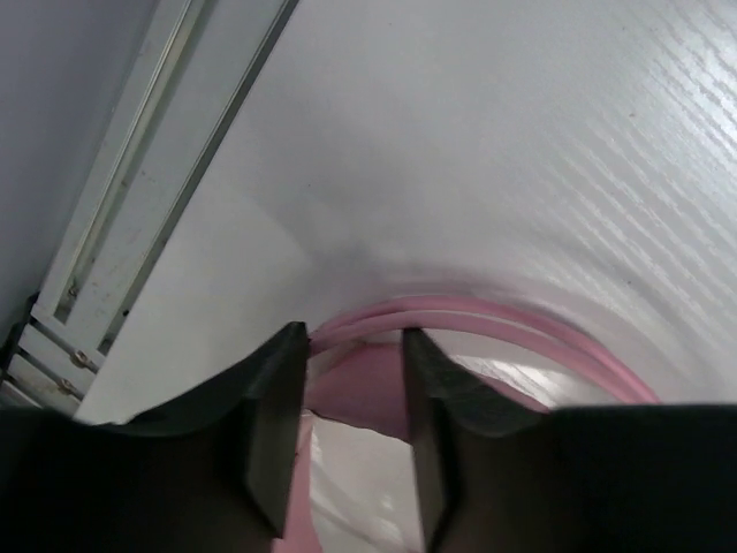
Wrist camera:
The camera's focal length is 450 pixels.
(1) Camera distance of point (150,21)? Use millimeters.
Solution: ~167 mm
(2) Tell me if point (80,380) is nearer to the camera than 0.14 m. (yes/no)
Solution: no
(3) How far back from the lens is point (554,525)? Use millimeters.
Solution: ~34 mm
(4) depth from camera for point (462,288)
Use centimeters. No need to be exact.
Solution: ~16 cm
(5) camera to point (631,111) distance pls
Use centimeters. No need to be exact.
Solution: ~12 cm
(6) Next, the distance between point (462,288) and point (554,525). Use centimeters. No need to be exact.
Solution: ~13 cm
